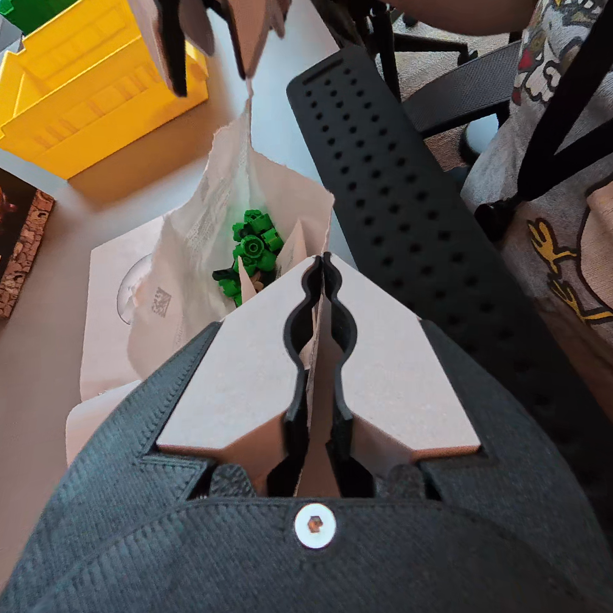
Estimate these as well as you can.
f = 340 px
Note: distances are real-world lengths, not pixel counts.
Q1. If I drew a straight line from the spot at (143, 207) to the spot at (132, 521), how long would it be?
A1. Approx. 18.0 inches.

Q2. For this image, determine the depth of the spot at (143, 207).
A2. Approx. 17.6 inches.

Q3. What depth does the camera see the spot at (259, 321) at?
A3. Approx. 3.8 inches.

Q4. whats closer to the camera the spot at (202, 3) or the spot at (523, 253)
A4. The spot at (202, 3).

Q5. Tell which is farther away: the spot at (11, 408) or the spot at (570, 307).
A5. The spot at (11, 408).

